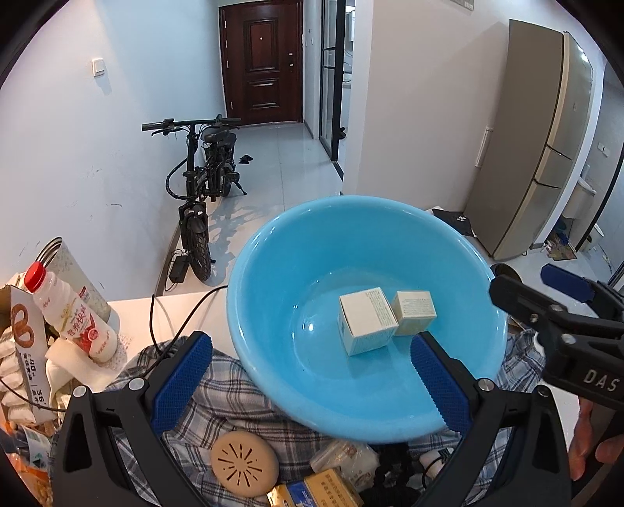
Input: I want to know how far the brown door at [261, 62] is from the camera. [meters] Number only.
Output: 2.513
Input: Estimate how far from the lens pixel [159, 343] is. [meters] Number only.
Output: 0.259
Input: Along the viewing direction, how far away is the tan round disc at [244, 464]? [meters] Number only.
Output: 0.175
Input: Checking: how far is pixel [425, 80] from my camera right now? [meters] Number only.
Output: 0.911
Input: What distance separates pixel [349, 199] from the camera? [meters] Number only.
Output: 0.322
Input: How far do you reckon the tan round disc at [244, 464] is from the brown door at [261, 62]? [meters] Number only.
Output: 3.950
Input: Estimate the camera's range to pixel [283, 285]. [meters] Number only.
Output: 0.302
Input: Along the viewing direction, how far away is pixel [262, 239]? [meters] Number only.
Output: 0.265
